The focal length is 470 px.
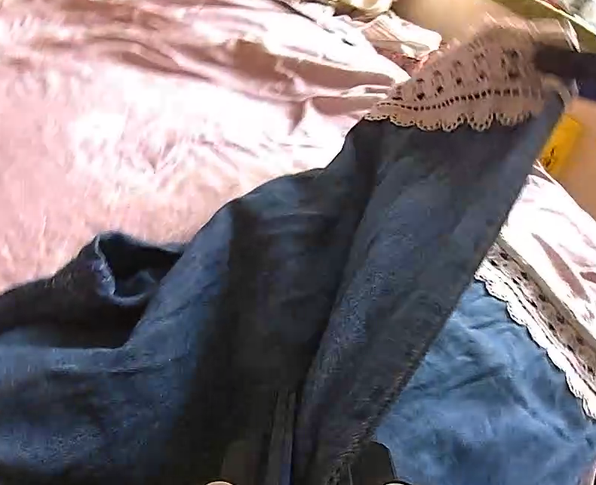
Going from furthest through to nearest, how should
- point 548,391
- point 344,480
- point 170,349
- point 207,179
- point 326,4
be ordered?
point 326,4 > point 207,179 > point 548,391 > point 170,349 > point 344,480

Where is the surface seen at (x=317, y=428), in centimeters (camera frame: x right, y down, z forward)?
(0.4, 4.0, 9.4)

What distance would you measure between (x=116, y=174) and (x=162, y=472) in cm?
19.6

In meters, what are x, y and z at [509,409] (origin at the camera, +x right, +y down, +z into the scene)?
(0.107, 0.082, 0.206)

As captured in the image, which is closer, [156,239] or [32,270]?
[32,270]

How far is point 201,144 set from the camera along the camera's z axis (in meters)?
0.312

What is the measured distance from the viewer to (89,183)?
25.0 centimetres

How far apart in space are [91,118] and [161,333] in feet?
0.781

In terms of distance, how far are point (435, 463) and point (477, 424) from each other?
34mm

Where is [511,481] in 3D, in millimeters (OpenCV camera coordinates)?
(100, 108, 179)

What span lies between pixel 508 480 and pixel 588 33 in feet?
5.374

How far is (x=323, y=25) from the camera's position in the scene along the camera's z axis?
2.209ft

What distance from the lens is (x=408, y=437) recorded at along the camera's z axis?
179 millimetres

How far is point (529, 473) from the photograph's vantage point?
0.602 ft

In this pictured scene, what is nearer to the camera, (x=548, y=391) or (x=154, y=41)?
(x=548, y=391)

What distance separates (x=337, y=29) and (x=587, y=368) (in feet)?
2.040

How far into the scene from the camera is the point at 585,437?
0.206 m

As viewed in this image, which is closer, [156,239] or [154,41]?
[156,239]

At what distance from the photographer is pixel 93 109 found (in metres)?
0.314

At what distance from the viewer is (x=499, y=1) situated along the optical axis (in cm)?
150.1

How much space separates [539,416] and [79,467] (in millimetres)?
218

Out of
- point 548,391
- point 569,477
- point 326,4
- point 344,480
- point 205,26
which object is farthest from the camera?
point 326,4

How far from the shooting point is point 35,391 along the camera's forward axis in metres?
0.113
